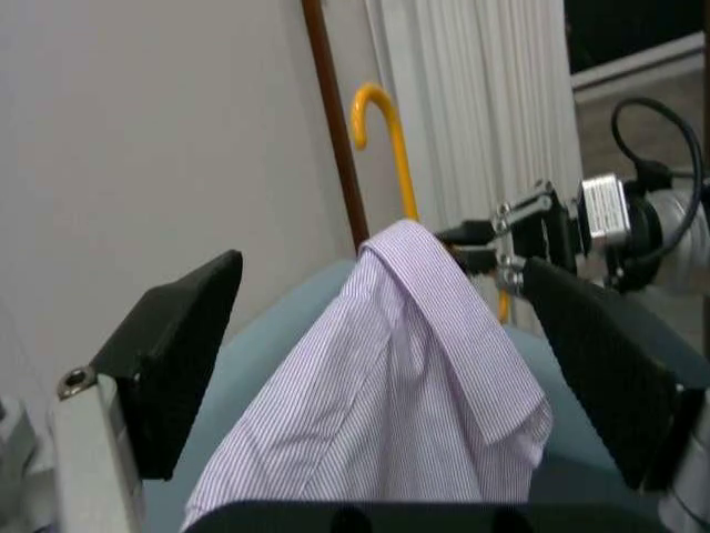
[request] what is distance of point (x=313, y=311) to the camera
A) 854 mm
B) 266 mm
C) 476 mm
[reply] A
